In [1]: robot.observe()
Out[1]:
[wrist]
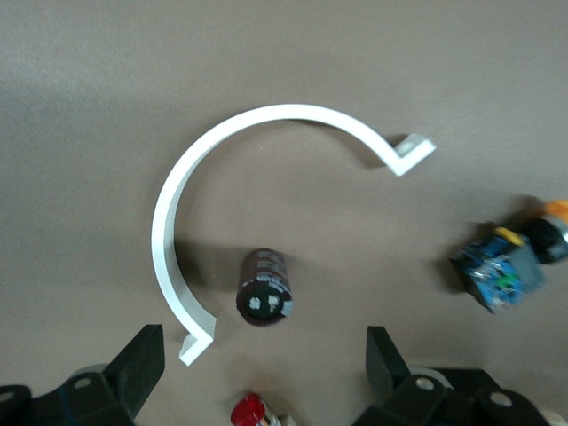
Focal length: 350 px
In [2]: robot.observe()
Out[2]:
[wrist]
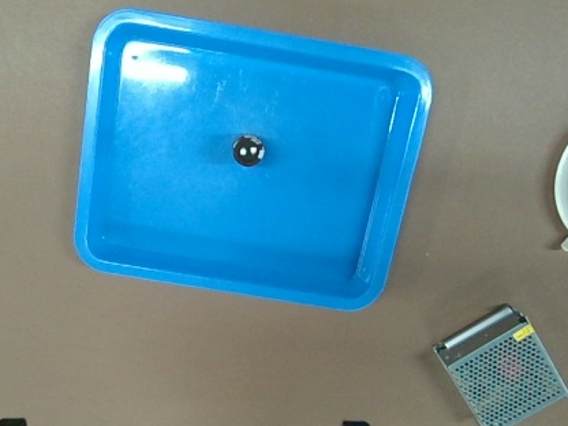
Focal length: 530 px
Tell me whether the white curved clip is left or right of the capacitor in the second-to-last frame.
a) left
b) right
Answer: b
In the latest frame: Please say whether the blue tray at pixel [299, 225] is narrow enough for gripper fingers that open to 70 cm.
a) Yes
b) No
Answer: a
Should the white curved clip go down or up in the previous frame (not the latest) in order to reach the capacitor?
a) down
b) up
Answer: a
